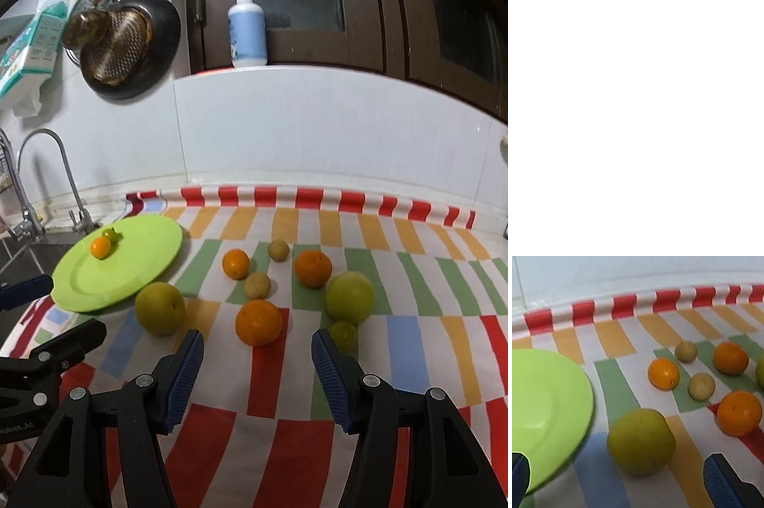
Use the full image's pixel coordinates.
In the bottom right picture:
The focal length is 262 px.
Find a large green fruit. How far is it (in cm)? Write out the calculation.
Position in the image: (641, 441)
Edges: (624, 413), (657, 470)
Span in pixels = √((657 − 624)² + (470 − 413)²) = 66 px
Physical span ≈ 4.8 cm
Depth = focal length × physical span ÷ span in pixels = 262 × 4.8 ÷ 66 = 19.1 cm
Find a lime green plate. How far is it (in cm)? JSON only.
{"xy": [517, 421], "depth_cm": 24.7}
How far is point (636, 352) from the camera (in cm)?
33.5
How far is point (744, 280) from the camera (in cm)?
44.7
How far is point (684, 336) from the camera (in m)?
0.361
